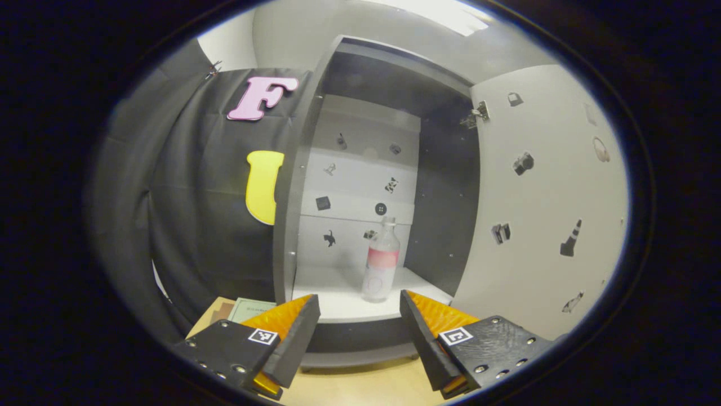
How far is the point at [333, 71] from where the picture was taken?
About 35.8 cm.
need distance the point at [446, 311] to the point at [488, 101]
About 49.3 cm.
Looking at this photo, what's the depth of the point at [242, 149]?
About 62.5 cm.
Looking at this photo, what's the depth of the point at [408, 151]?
About 62.1 cm.
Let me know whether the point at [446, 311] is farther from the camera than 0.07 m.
Yes.
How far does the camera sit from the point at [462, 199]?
About 40.4 cm.
